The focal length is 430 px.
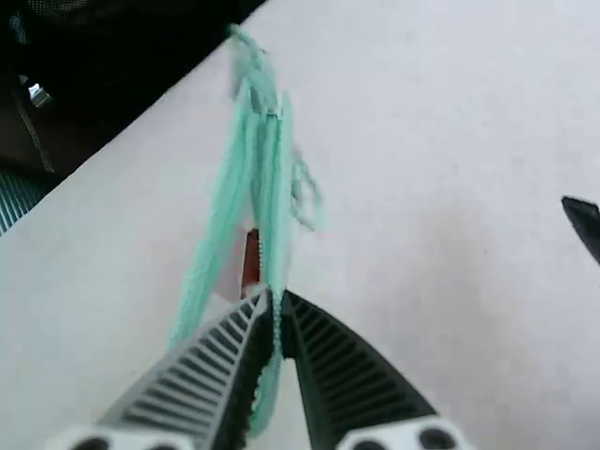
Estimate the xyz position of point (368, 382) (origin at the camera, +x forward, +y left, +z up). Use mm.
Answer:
(94, -17, -36)

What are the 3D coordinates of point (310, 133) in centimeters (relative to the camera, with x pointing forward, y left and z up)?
(34.5, -1.7, 7.0)

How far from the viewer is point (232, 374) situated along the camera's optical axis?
0.098m

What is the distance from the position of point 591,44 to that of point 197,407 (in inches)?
14.22

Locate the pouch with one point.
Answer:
[261,169]

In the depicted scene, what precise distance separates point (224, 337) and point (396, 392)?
4.4 centimetres

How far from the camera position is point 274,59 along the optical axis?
369 millimetres

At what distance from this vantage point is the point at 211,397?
9.1 cm

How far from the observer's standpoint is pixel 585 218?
164mm

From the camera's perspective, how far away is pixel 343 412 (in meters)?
0.087

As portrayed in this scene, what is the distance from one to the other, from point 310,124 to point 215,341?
26.6cm

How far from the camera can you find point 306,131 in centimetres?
34.6

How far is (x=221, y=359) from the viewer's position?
10.2cm

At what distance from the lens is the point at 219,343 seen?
107mm
